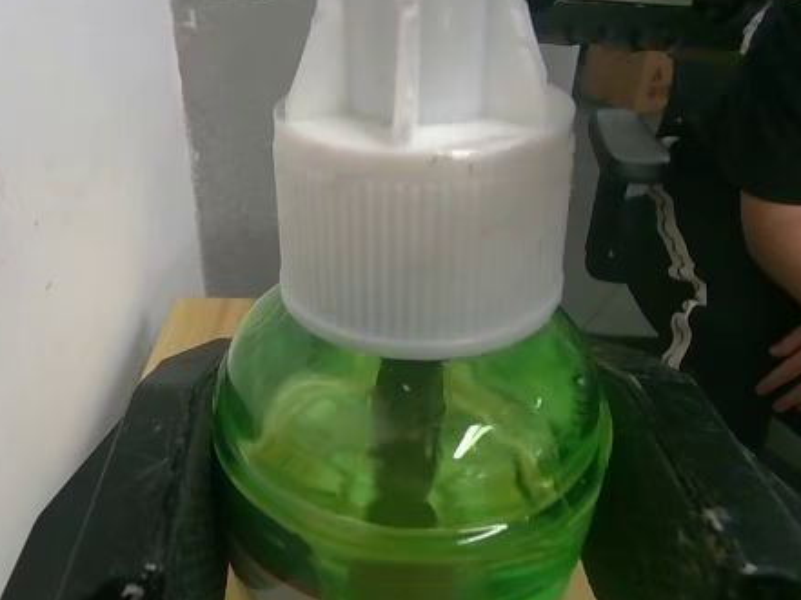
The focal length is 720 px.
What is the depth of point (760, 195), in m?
0.799
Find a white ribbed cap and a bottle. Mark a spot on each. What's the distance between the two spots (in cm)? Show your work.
White ribbed cap: pixel (427, 135), depth: about 5.5 cm
Bottle: pixel (378, 542), depth: about 6.3 cm
Offset in the image plane: about 3.4 cm
Depth offset = 6.3 - 5.5 = 0.8 cm
Distance = sqrt(offset in the image plane^2 + depth offset^2) = sqrt(3.4^2 + 0.8^2) = 3.5 cm
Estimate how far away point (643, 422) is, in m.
0.068
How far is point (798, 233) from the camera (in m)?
0.791
